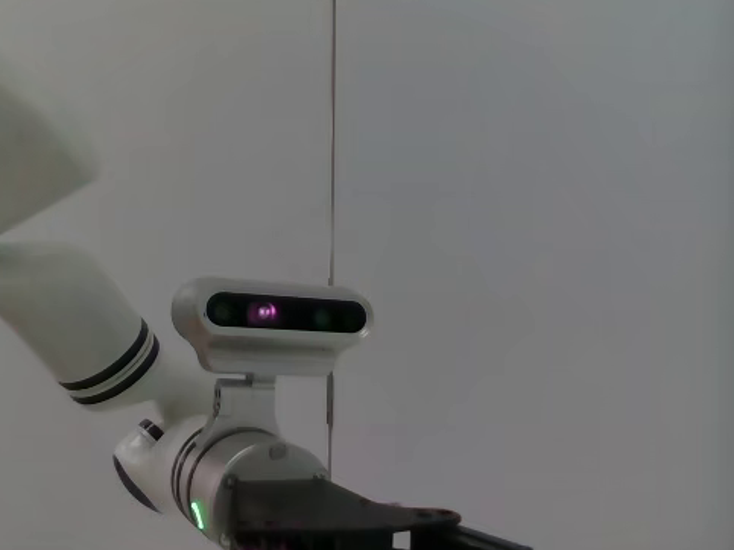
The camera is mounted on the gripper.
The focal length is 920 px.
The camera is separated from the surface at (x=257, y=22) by 0.74m.
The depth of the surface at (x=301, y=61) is 0.75m.
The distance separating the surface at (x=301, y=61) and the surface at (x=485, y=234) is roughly 0.21m.
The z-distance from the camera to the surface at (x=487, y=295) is 0.77m.
